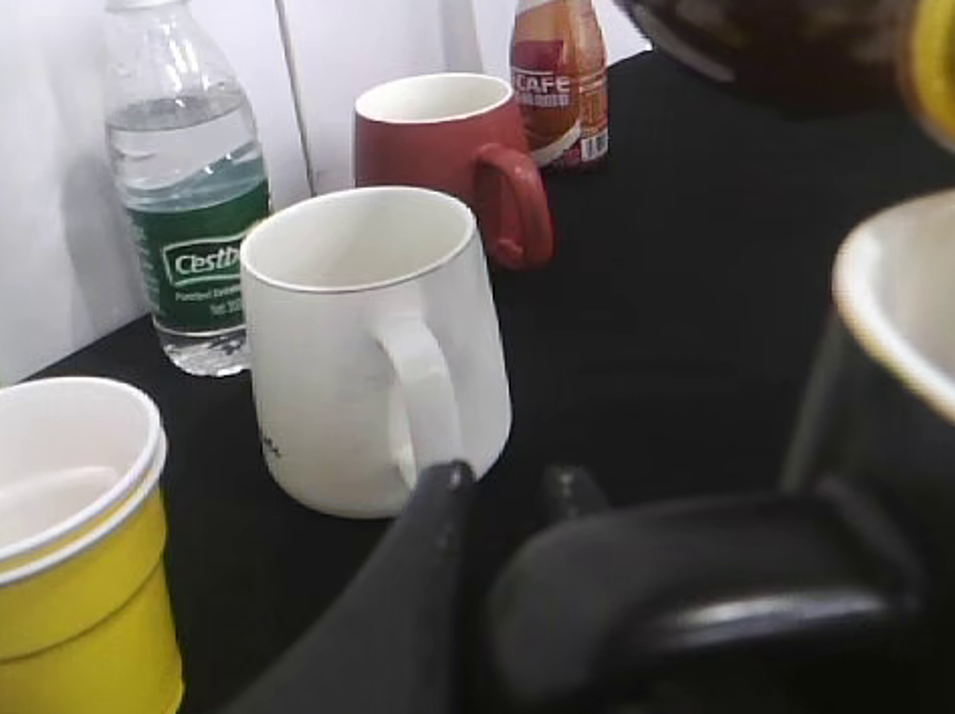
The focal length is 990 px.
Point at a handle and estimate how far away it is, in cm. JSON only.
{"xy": [525, 249], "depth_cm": 45.2}
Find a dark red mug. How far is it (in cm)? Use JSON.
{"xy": [445, 132], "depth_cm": 44.5}
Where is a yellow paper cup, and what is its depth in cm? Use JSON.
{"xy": [27, 581], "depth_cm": 21.5}
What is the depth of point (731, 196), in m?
0.532
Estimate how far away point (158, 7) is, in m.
0.377
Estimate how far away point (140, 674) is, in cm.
24.8
